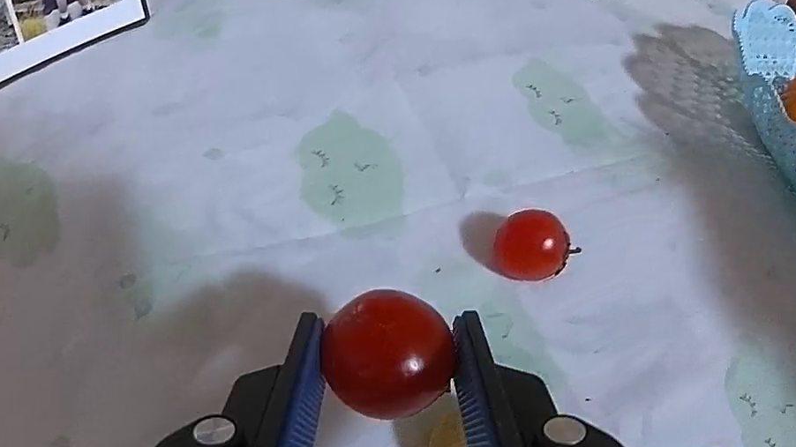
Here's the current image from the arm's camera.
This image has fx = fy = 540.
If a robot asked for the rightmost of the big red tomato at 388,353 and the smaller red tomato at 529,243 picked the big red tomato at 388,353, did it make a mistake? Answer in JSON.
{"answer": "yes"}
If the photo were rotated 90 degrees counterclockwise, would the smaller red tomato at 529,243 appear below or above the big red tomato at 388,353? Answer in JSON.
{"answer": "above"}
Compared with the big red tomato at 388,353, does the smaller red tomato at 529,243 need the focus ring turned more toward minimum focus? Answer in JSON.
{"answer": "no"}
